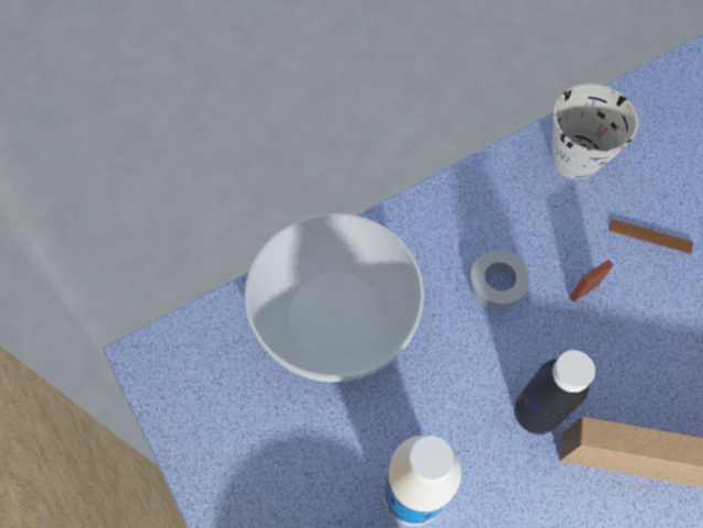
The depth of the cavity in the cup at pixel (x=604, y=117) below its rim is 76 mm.
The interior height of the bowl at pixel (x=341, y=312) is 58 mm.
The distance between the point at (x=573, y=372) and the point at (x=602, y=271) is 164 mm.
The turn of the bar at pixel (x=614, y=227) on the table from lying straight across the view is 19 deg.
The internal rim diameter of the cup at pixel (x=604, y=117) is 81 mm.
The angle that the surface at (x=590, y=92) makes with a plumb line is 11 deg.
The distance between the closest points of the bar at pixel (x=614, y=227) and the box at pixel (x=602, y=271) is 64 mm.
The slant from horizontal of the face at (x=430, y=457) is 0 deg.
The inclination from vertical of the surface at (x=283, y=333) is 49 deg.
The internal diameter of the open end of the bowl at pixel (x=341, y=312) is 161 mm.
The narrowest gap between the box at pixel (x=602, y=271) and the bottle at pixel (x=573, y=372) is 99 mm.
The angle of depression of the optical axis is 65 deg.
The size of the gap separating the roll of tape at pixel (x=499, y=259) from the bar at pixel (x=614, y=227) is 109 mm.
